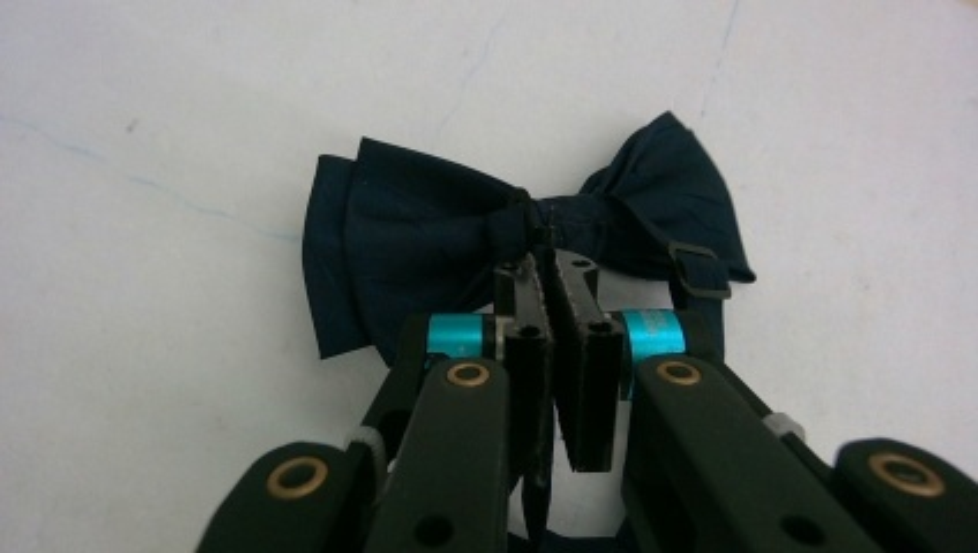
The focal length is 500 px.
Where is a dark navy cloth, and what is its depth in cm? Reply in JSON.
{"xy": [416, 222], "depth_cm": 11.3}
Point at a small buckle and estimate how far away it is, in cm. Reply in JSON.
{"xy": [681, 247], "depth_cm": 10.7}
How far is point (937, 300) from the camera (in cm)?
15.0
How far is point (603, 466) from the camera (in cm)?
8.3
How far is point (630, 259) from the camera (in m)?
0.121
